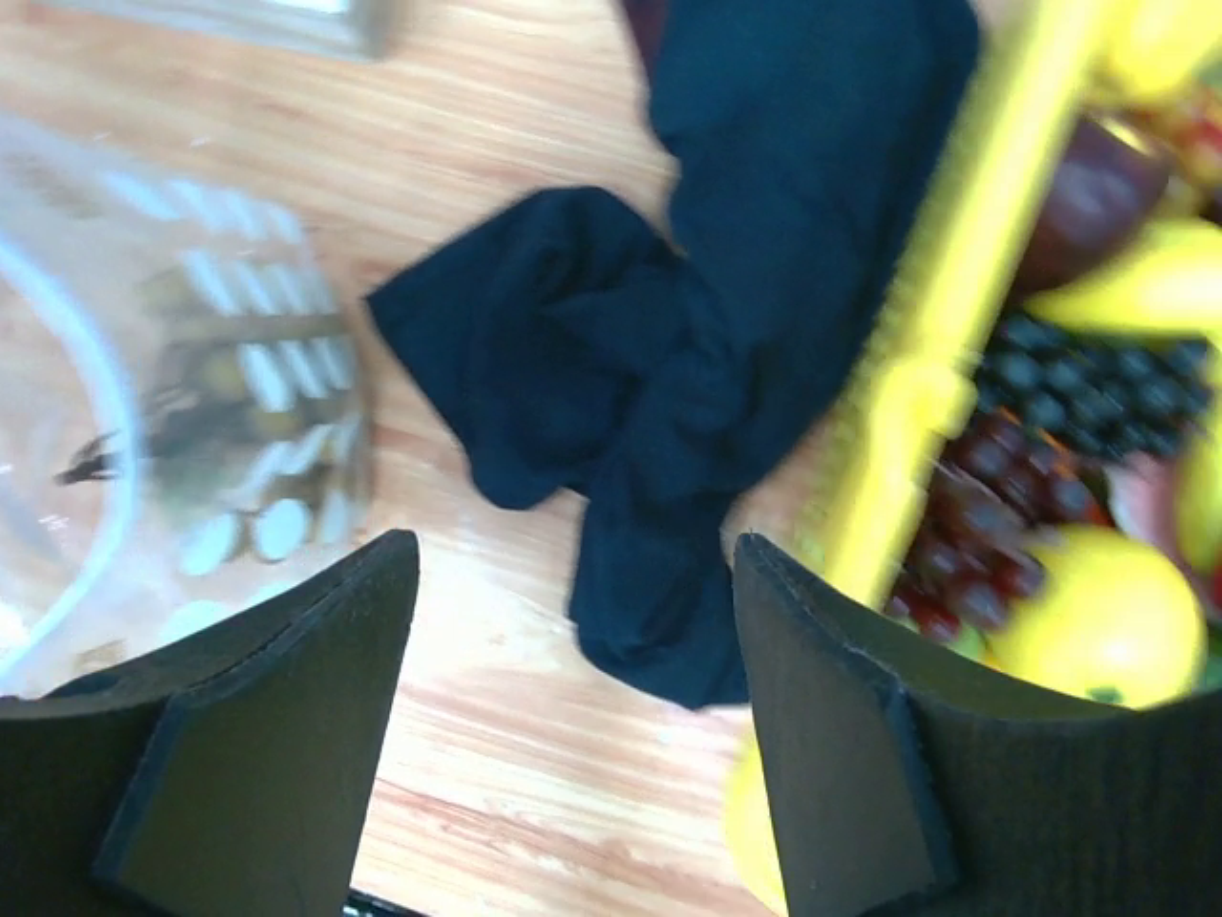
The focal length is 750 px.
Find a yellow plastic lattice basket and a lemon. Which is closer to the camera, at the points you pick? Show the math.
Yellow plastic lattice basket: pixel (1072, 52), depth ≈ 20.9 cm
Lemon: pixel (1114, 629), depth ≈ 29.9 cm
Compare the depths: 20.9 < 29.9
Answer: yellow plastic lattice basket
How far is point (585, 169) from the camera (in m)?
0.452
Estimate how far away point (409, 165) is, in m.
0.458
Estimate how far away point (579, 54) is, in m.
0.455
